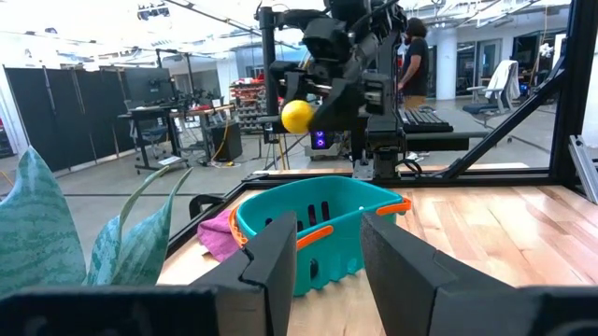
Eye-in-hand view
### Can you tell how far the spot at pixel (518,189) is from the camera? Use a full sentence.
From the viewpoint of this photo, the spot at pixel (518,189) is 616 millimeters away.

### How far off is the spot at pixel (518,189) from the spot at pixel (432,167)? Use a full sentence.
A straight line from the spot at pixel (432,167) to the spot at pixel (518,189) would be 191 millimeters long.

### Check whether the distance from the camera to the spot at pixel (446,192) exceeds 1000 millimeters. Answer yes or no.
no

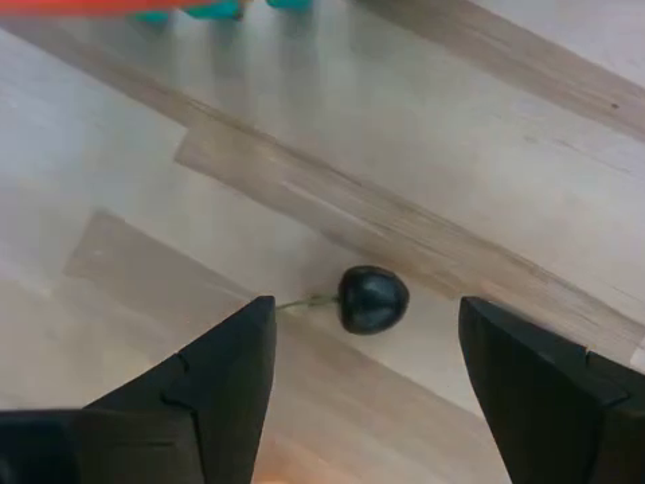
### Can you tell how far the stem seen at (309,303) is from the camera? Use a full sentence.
From the viewpoint of this photo, the stem seen at (309,303) is 166 millimeters away.

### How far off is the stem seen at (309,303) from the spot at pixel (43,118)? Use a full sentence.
A straight line from the spot at pixel (43,118) to the stem seen at (309,303) would be 128 millimeters long.

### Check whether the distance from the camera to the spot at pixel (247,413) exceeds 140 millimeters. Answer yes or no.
no

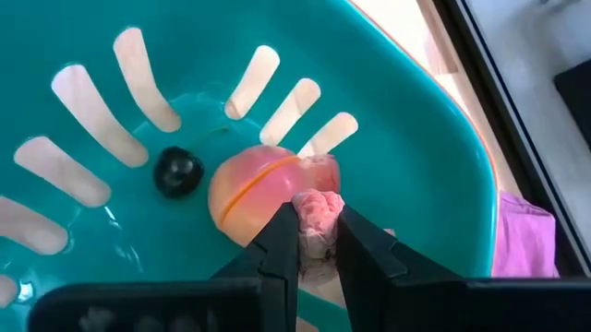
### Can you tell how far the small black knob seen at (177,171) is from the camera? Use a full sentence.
From the viewpoint of this photo, the small black knob seen at (177,171) is 148 millimeters away.

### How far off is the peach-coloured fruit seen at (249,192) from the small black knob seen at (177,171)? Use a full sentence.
A straight line from the small black knob seen at (177,171) to the peach-coloured fruit seen at (249,192) would be 48 millimeters long.

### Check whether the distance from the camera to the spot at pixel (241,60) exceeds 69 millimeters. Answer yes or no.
yes

